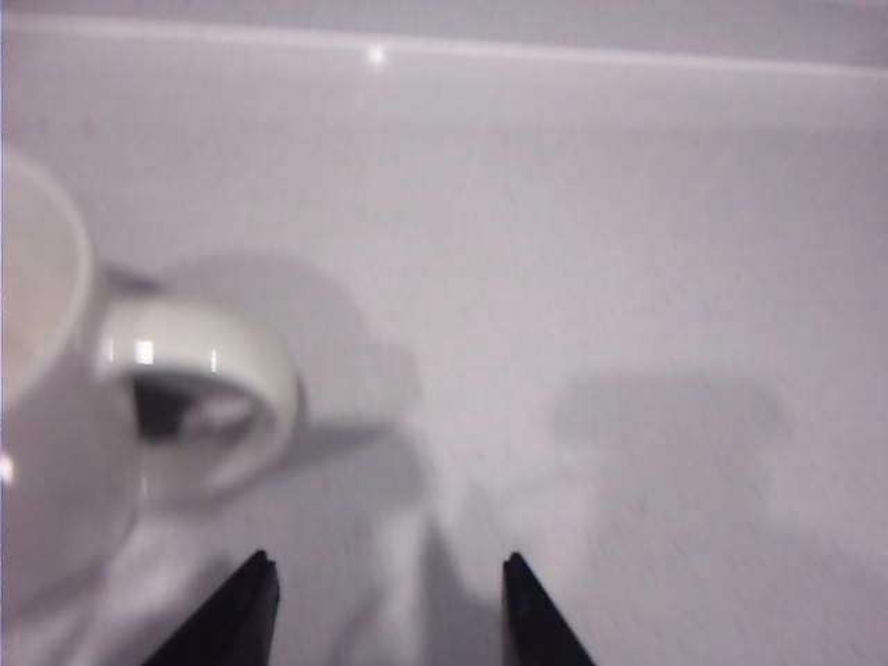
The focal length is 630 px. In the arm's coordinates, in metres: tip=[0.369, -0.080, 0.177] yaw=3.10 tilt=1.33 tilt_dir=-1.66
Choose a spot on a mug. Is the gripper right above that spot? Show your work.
Mug: pixel (83, 418)
Spot straight below the gripper: below the image
Offset right in the image ≈ -0.057 m
Offset up in the image ≈ 0.028 m
Image right, in the arm's axes = (cos(yaw), sin(yaw)) = (cos(3.10), sin(3.10)) = (-0.999, 0.042)
Image up, in the arm's axes = (-sin(yaw), cos(yaw)) = (-0.042, -0.999)
Move = offset right × image right + offset up × image up = -0.057 × (-0.999, 0.042) + 0.028 × (-0.042, -0.999) = (0.056, -0.030) m
Goal = tip + move = (0.369, -0.080) + (0.056, -0.030) = (0.425, -0.110) m
Distance to move = √(0.056² + (-0.030)²) = 0.064 m
Lined up (within 0.02 m)? 0.064 ≥ 0.02, so no
